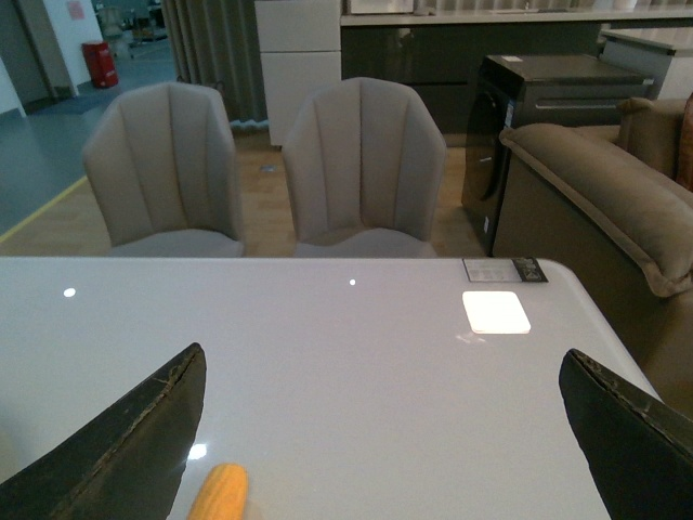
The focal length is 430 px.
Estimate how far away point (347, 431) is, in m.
0.50
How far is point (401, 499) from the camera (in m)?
0.43
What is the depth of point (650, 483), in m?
0.07
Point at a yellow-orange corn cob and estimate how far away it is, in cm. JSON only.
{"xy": [217, 493], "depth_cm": 38.2}
